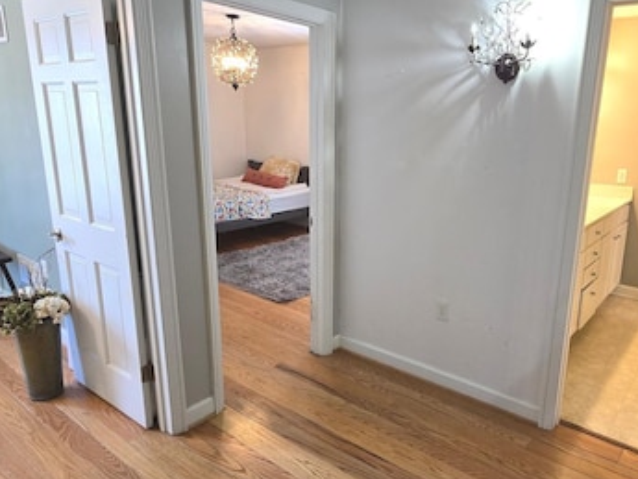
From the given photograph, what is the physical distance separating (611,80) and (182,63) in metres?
3.61

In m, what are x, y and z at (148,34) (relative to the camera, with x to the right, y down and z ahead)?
(-0.64, -0.80, 2.03)

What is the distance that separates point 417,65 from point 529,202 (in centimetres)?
93

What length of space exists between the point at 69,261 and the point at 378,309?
1.70m

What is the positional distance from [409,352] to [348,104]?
5.02 ft

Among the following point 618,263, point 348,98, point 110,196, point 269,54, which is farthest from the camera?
point 269,54

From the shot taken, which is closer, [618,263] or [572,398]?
[572,398]

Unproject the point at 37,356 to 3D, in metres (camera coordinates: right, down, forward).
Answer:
(-1.41, 0.60, 2.76)

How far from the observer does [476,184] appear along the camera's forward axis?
2.39 meters

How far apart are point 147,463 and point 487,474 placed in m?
1.51

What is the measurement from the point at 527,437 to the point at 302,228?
4.60 metres

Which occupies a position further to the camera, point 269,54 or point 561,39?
point 269,54

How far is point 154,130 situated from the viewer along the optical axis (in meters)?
2.11

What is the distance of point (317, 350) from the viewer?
3203 millimetres

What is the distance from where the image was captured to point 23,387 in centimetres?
295

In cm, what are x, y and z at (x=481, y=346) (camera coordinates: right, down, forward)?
(91, 59, 255)

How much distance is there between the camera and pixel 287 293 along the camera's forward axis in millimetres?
4290

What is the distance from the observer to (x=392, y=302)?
2931mm

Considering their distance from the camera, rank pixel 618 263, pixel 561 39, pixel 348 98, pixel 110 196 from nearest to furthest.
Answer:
pixel 561 39, pixel 110 196, pixel 348 98, pixel 618 263

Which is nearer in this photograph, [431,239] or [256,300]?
[431,239]

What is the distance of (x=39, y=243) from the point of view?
3530mm

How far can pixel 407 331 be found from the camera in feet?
9.47

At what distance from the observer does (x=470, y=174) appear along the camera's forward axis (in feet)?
7.88
